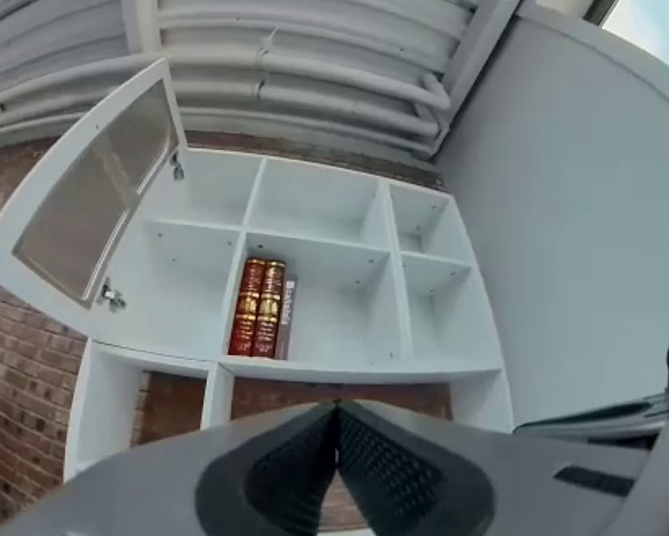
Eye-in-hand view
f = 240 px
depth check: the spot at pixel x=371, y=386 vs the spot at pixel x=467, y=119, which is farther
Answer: The spot at pixel x=467, y=119.
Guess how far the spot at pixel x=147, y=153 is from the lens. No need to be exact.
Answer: 499mm.
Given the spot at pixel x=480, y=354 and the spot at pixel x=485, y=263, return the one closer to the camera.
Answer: The spot at pixel x=480, y=354.
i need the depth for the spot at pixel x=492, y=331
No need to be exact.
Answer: 600mm.
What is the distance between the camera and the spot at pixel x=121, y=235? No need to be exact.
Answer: 448mm.
